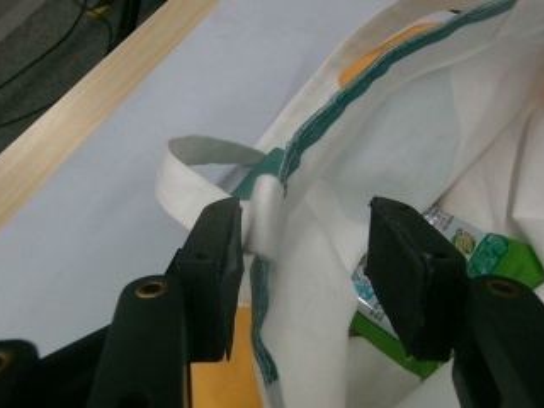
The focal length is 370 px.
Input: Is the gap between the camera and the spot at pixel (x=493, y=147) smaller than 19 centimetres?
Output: No.
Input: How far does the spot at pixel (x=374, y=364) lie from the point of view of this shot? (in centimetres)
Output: 21.3 centimetres.
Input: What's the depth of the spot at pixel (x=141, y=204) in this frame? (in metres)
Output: 0.280 metres.
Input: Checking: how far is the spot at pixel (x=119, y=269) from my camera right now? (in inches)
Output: 10.2 inches.
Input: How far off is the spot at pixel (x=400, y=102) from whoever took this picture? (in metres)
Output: 0.189 metres.
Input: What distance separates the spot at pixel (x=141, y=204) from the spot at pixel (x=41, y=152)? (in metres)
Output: 0.117 metres.
